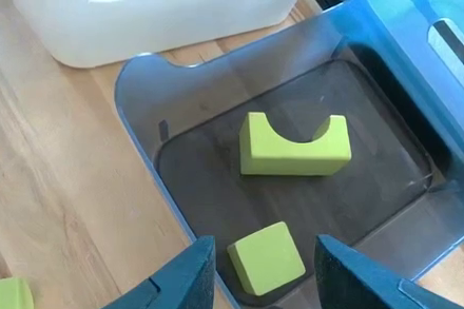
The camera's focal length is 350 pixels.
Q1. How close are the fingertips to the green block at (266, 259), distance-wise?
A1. 0.07 meters

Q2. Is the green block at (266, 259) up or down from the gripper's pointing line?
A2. down

